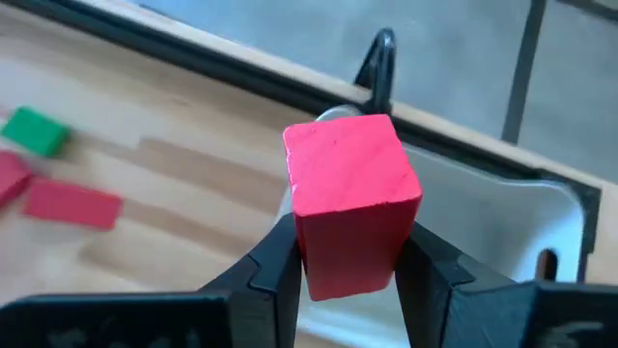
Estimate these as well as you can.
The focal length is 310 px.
Prompt: Please tell me the depth of the spot at (x=20, y=250) as seen from the camera. (in centimetres) Number only.
Response: 24.5

Prompt: Say the depth of the red block at (x=350, y=197). (in centimetres) Number only.
Response: 7.1

Prompt: how much farther is the spot at (x=547, y=112) compared to the spot at (x=124, y=48)
(in centimetres) Number only.
Response: 104.7

Prompt: Give me the depth of the spot at (x=543, y=70). (in centimetres) Number only.
Response: 138.3

Prompt: Check which of the spot at (x=153, y=176) and the spot at (x=373, y=287) is farther from the camera.
Response: spot at (x=153, y=176)

Prompt: In the actual world, the spot at (x=547, y=112) is how far from the red block at (x=350, y=197)? (in centimetres) Number only.
Response: 163.2

